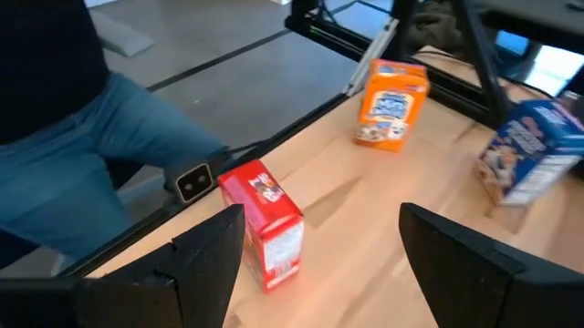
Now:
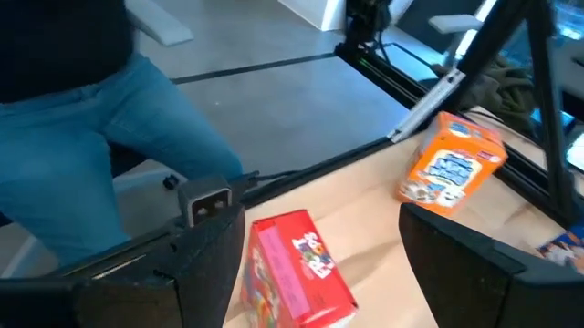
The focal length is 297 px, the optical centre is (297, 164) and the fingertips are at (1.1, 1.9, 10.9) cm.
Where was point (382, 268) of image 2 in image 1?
[348, 201]
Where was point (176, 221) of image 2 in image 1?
[170, 201]
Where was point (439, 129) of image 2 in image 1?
[371, 75]
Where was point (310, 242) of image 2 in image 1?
[263, 180]
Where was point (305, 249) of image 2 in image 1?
[258, 184]
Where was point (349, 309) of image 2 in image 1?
[297, 218]
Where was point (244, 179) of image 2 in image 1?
[218, 154]
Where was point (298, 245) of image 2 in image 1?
[253, 183]
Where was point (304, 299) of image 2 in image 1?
[262, 217]
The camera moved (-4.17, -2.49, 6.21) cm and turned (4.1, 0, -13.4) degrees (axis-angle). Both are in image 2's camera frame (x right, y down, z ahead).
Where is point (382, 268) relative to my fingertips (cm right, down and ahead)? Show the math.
Match in image 1: (348, 201)
Lens distortion: small
Without the rotation = (348, 201) rotated by (-4.1, 0, 13.4) degrees = (336, 234)
Parallax in x = 336 - 382 = -46 px
Pixels from centre = 336 - 297 = 39 px
Depth = (focal length × move right - pixels from centre × move ahead) / parallax = (297 × (-4.17) - 39 × 6.21) / (-46) = (-1238.49 - 242.19) / (-46) = -1480.68 / (-46) = 32.2 cm
Right of the camera ≈ 9.3 cm
Down from the camera ≈ 11.4 cm
From the fingertips = (right, down, depth) - fingertips = (9.3, 11.4, 32.2) - (1.1, 1.9, 10.9) = (8.2, 9.5, 21.3) cm
Would the fingertips close on that exact spot? no
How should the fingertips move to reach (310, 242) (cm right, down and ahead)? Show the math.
Match in image 1: (263, 180)
Lens distortion: small
Without the rotation = (263, 180) rotated by (-4.1, 0, 13.4) degrees = (258, 193)
Parallax in x = 258 - 310 = -52 px
Pixels from centre = 258 - 297 = -39 px
Depth = (focal length × move right - pixels from centre × move ahead) / parallax = (297 × (-4.17) - (-39) × 6.21) / (-52) = (-1238.49 - (-242.19)) / (-52) = -996.3 / (-52) = 19.2 cm
Right of the camera = (x - centre x) × depth / focal length = (310 - 297) × 19.2 / 297 = 0.8 cm
Down from the camera = (y - centre y) × depth / focal length = (242 - 164) × 19.2 / 297 = 5.0 cm
From the fingertips = (right, down, depth) - fingertips = (0.8, 5.0, 19.2) - (1.1, 1.9, 10.9) = (-0.3, 3.1, 8.3) cm
Would the fingertips close on that exact spot? no
